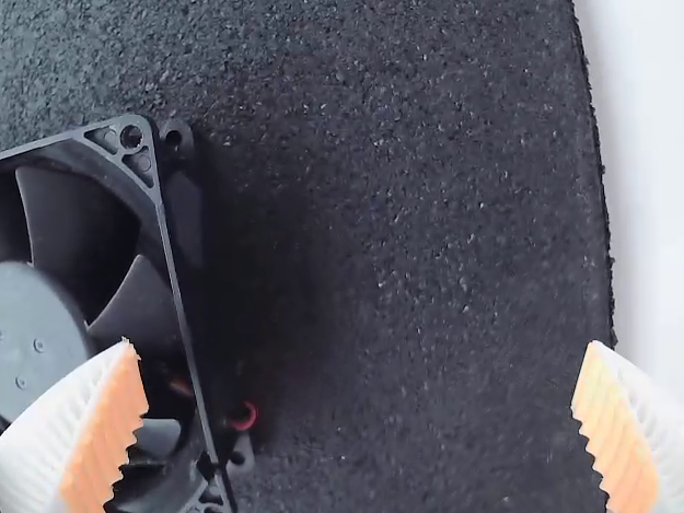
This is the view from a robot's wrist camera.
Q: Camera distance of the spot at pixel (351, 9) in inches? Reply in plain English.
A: Looking through the camera, the spot at pixel (351, 9) is about 5.3 in away.
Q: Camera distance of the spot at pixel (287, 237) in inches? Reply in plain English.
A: Looking through the camera, the spot at pixel (287, 237) is about 5.7 in away.
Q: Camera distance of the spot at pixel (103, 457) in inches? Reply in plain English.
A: Looking through the camera, the spot at pixel (103, 457) is about 3.9 in away.
